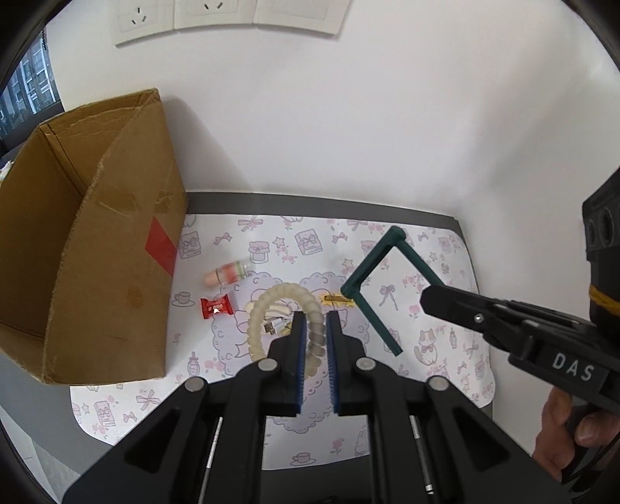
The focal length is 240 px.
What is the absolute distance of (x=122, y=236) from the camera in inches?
6.13

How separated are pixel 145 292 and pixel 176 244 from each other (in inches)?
4.62

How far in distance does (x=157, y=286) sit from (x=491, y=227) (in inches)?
22.95

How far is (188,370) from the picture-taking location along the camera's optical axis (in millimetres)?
256

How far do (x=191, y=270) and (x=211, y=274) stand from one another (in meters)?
0.04

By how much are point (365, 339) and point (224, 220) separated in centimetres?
28.4

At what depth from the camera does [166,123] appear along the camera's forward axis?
22.9 cm

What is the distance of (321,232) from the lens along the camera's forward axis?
0.39m

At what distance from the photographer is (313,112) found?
0.26 metres

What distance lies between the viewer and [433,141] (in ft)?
0.97

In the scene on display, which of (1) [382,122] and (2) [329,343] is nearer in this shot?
(2) [329,343]

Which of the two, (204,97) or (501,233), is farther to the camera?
(501,233)

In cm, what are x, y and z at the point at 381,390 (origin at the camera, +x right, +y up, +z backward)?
(2.1, -4.2, -6.4)

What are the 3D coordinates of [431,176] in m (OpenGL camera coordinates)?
(0.209, 0.143, -0.375)

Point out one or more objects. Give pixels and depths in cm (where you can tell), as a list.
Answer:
- cardboard box (97, 240)
- cream beaded ring (271, 306)
- red candy wrapper (216, 306): 28.9 cm
- counter (310, 202): 40.8 cm
- gold clip (338, 299)
- patterned mat (446, 349): 35.2 cm

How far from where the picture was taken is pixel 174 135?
25.0 cm

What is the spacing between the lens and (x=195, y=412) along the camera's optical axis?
0.05m

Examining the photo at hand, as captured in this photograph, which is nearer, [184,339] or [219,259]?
[184,339]
